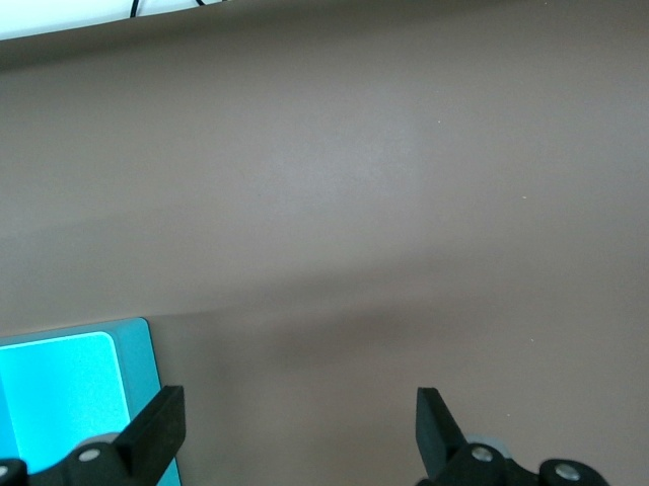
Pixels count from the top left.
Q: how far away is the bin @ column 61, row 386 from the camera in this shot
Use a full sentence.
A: The depth of the bin @ column 61, row 386 is 55.0 centimeters.
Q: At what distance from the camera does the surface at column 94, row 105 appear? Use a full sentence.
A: Relative to the camera, the surface at column 94, row 105 sits at a depth of 52.3 centimeters.
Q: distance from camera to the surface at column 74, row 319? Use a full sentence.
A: The surface at column 74, row 319 appears at a camera distance of 55.0 centimeters.
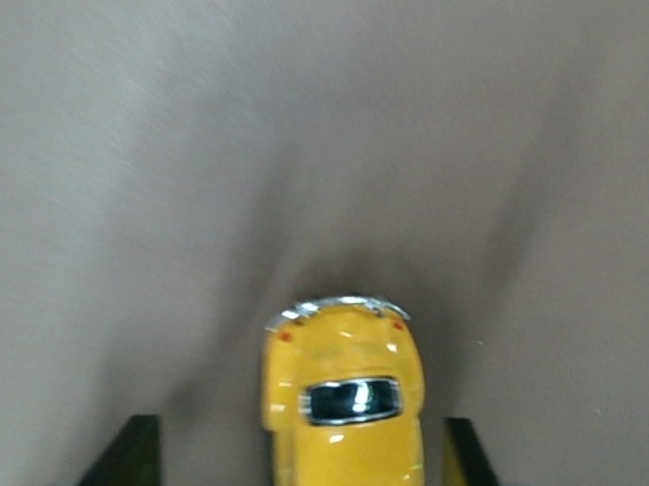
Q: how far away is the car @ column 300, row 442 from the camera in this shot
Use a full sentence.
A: The depth of the car @ column 300, row 442 is 15.0 centimeters.
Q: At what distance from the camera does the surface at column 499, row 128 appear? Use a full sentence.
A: Relative to the camera, the surface at column 499, row 128 sits at a depth of 18.3 centimeters.
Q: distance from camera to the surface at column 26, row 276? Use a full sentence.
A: The surface at column 26, row 276 appears at a camera distance of 17.3 centimeters.
